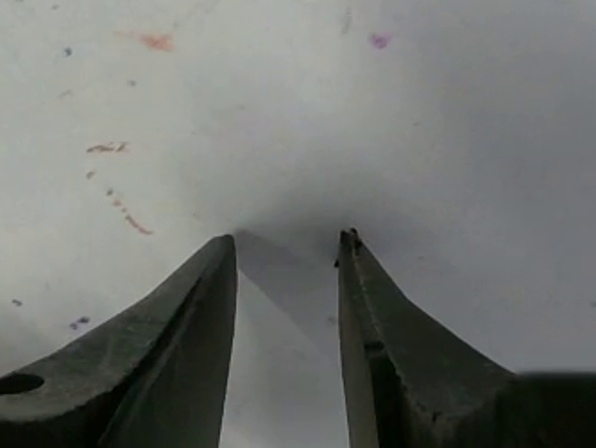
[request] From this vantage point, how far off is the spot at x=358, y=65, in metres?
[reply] The z-distance from the camera to the spot at x=358, y=65 is 0.126 meters.
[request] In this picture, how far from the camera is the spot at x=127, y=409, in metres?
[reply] The camera's distance to the spot at x=127, y=409 comes out to 0.070 meters.
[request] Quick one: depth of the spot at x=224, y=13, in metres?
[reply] The range from the camera to the spot at x=224, y=13 is 0.124 meters.
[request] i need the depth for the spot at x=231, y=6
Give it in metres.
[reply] The spot at x=231, y=6 lies at roughly 0.123 meters from the camera.
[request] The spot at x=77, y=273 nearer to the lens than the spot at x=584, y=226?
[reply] no
